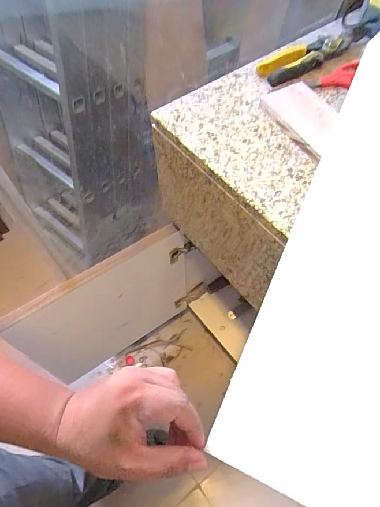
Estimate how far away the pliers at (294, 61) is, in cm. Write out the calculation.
Edges: (259, 77), (343, 40)
Physical size parallel to the image plane ≈ 15.8 cm
Size in pixels = sqrt((343 - 259)^2 + (77 - 40)^2) = 92 px
Focal length ≈ 360 px
Depth = focal length * physical size / size in pixels = 360 * 15.8 / 92 = 61.8 cm
